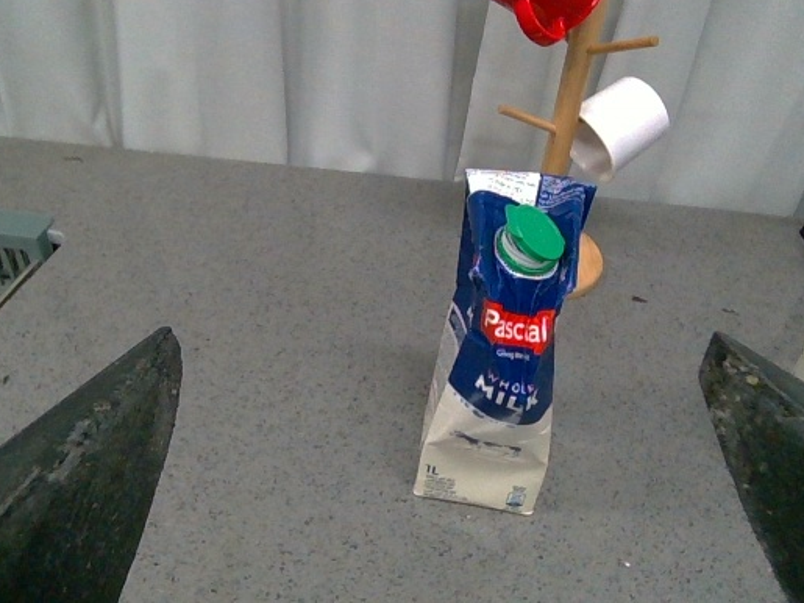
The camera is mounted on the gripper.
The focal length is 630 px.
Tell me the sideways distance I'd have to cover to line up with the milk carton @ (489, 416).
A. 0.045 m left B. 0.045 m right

B.

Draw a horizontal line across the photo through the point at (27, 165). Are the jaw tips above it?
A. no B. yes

A.

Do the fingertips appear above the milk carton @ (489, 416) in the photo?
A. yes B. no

A.

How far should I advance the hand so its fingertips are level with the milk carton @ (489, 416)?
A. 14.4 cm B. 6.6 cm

A.

